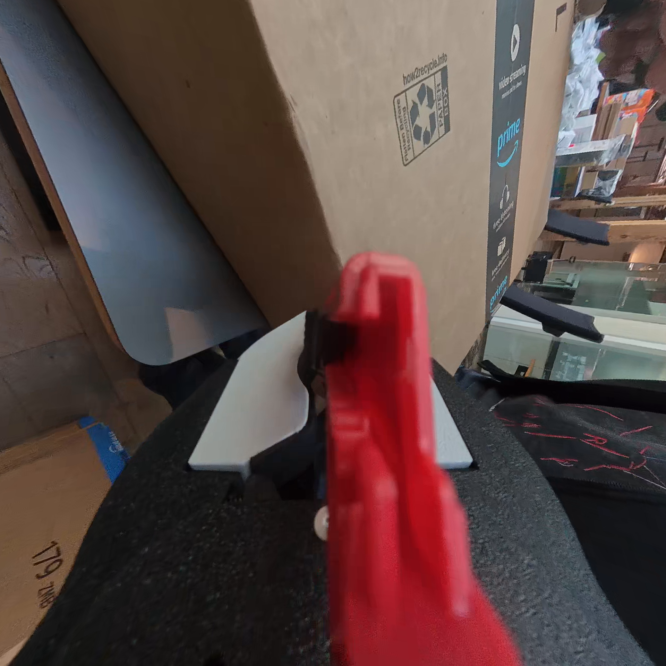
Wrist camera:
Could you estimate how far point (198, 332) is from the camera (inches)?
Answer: 8.4 in.
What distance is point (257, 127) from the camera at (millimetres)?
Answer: 101 mm.
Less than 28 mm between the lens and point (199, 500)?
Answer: No.
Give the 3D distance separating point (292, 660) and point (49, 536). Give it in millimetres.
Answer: 615 mm.
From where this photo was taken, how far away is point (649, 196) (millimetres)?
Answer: 4485 mm.
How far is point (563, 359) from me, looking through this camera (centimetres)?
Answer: 353.3 cm.
